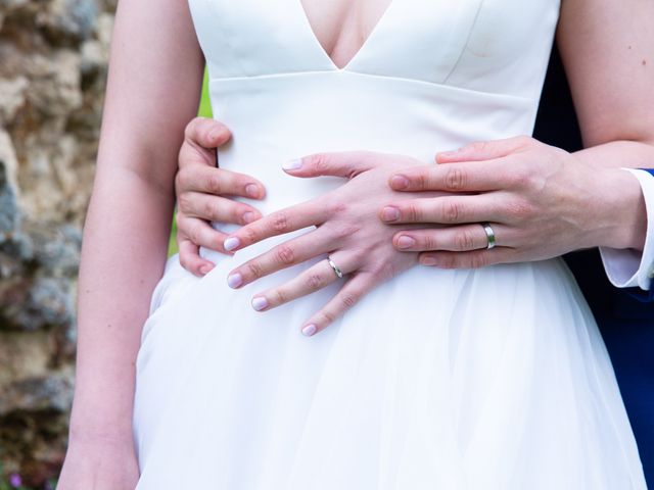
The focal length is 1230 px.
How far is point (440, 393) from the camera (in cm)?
93.6
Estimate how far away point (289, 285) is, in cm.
98.5
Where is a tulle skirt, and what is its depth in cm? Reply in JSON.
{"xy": [379, 387], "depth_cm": 94.4}
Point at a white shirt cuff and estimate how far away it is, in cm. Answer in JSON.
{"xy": [635, 259], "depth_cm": 103.7}
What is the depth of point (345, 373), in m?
0.954
